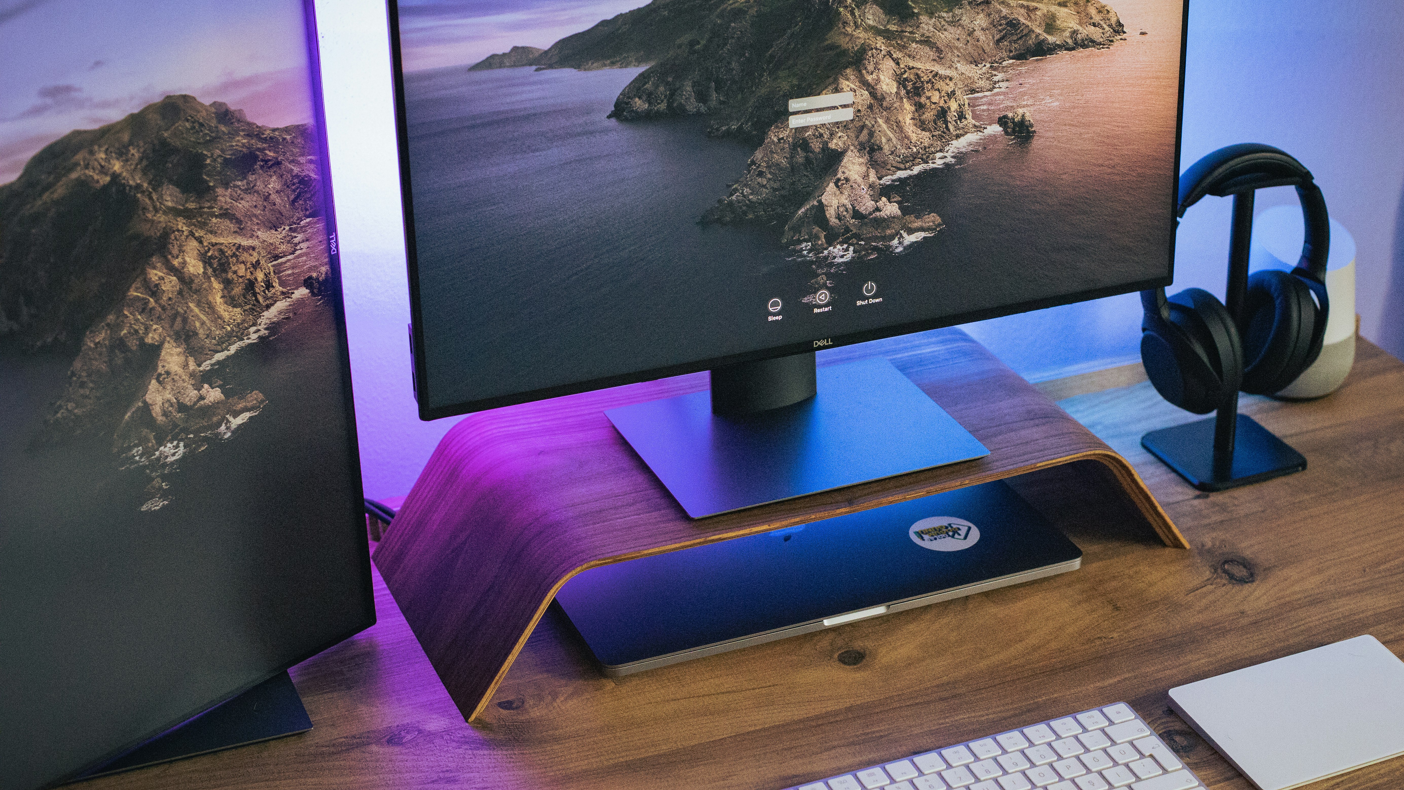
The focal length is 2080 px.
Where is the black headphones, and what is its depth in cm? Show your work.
Pixel: (1269, 302)
Edge pixels: (1206, 413), (1282, 151)
Span in the image = sqrt((1282 - 1206)^2 + (413 - 151)^2) = 273 px
Real span ≈ 20.2 cm
Depth = focal length * real span / span in the image = 2080 * 20.2 / 273 = 153.9 cm
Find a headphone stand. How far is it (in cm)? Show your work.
Pixel: (1228, 429)
Edge pixels: (1222, 489), (1244, 192)
Span in the image = sqrt((1244 - 1222)^2 + (489 - 192)^2) = 298 px
Real span ≈ 22.7 cm
Depth = focal length * real span / span in the image = 2080 * 22.7 / 298 = 158.4 cm
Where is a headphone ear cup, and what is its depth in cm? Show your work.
Pixel: (1191, 351)
Edge pixels: (1188, 290), (1195, 413)
Span in the image = sqrt((1195 - 1188)^2 + (413 - 290)^2) = 123 px
Real span ≈ 9.1 cm
Depth = focal length * real span / span in the image = 2080 * 9.1 / 123 = 153.9 cm
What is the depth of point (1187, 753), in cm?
129.2
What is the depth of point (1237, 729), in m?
1.300
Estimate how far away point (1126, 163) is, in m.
1.451
